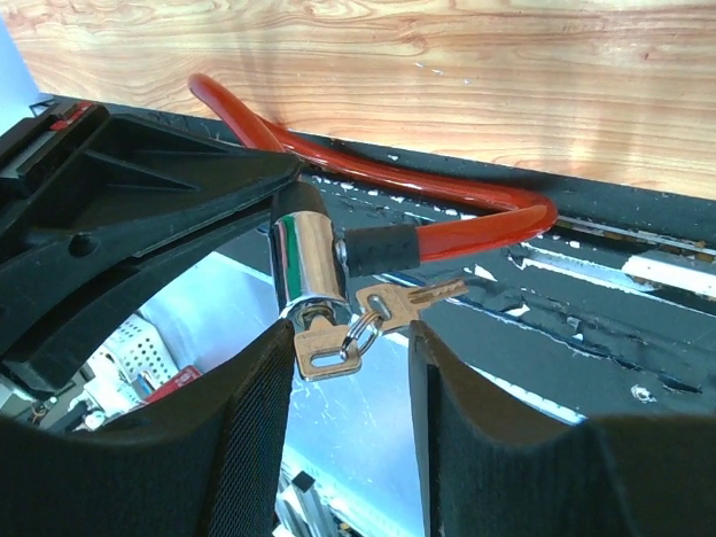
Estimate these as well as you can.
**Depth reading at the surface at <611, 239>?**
0.233m

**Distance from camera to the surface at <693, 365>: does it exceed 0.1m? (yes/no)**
yes

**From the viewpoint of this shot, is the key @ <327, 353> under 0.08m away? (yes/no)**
no

